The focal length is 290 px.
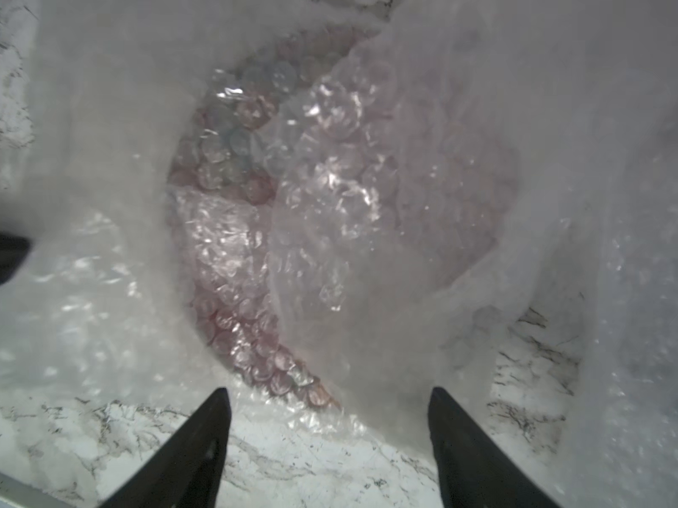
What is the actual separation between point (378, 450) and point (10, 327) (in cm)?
22.5

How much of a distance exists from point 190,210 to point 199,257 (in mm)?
24

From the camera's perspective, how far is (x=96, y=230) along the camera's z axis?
15.6 cm

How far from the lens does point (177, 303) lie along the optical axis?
15.9 centimetres

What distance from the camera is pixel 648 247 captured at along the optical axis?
0.149 m

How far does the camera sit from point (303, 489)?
0.169 m

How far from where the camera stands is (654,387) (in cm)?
15.6

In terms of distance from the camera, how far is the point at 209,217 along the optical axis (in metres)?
0.152

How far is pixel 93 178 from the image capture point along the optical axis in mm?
153

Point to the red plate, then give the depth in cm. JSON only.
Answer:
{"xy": [238, 325], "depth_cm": 15.9}

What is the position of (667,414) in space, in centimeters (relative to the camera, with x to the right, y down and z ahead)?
(17.3, 7.9, 15.7)

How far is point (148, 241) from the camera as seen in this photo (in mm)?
155

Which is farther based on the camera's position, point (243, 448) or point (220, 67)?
point (243, 448)

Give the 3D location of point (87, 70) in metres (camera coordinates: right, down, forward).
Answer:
(-0.136, -0.093, 0.147)

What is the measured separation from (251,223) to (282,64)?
78 millimetres

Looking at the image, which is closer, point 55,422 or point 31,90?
point 31,90

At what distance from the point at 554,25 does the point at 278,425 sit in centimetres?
24.3
